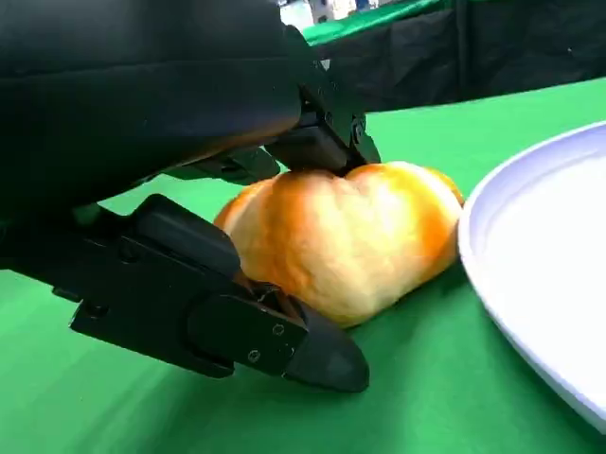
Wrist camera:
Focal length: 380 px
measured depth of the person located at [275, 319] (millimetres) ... not visible
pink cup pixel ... no pink cup in this image
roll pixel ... [346, 237]
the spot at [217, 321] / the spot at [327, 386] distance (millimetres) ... 35
